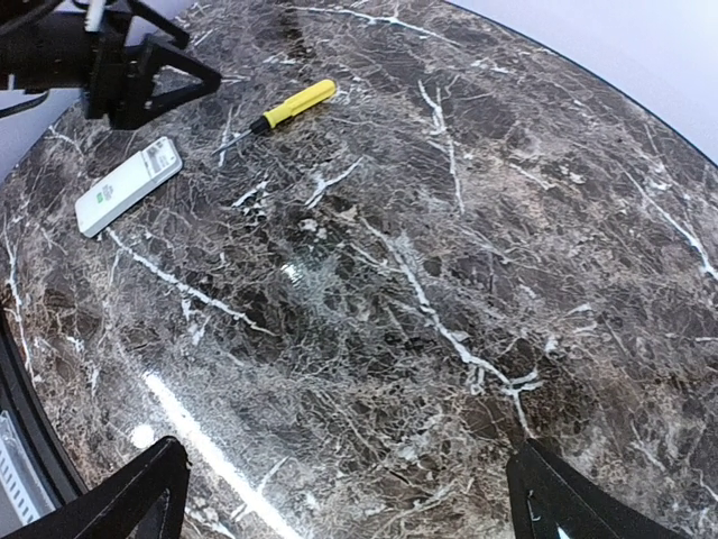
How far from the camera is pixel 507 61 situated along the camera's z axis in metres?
0.380

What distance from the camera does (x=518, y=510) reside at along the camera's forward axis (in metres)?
0.083

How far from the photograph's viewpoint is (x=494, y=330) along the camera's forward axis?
0.916 feet

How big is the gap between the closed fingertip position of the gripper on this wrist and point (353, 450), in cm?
18.5

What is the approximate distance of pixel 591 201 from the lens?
1.005ft

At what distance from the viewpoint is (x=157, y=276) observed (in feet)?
1.088

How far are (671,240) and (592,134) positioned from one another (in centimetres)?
13.7

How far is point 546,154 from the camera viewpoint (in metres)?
0.329

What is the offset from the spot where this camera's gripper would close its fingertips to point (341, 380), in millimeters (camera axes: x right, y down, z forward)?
(-6, 30, 187)

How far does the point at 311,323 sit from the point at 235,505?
0.160 meters

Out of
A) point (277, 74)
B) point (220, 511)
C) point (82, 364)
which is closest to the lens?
point (220, 511)

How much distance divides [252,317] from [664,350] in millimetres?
357

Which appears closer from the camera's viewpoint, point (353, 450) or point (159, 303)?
point (353, 450)

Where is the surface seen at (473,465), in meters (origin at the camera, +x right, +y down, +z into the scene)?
(0.091, 0.141, 0.245)

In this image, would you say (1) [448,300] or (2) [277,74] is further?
(2) [277,74]

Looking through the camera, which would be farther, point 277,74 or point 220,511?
point 277,74

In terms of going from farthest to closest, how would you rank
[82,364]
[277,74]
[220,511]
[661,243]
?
[277,74]
[82,364]
[661,243]
[220,511]

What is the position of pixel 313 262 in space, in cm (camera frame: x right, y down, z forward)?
(-2.9, -0.7, 31.7)

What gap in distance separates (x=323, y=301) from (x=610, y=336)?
0.241 m

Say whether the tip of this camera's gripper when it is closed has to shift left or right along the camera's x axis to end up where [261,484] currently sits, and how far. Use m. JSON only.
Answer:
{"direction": "left", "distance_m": 0.066}

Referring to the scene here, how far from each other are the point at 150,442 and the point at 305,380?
0.495 ft

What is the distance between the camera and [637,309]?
0.266 meters

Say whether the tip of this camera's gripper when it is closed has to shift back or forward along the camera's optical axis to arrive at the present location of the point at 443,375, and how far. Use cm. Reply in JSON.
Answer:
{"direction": "forward", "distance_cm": 17.9}

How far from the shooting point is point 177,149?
1.268 ft

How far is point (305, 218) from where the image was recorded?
333 millimetres

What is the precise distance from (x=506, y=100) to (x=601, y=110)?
0.389 feet

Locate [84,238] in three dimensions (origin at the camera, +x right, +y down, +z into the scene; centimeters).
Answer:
(-29.8, -3.6, 36.3)
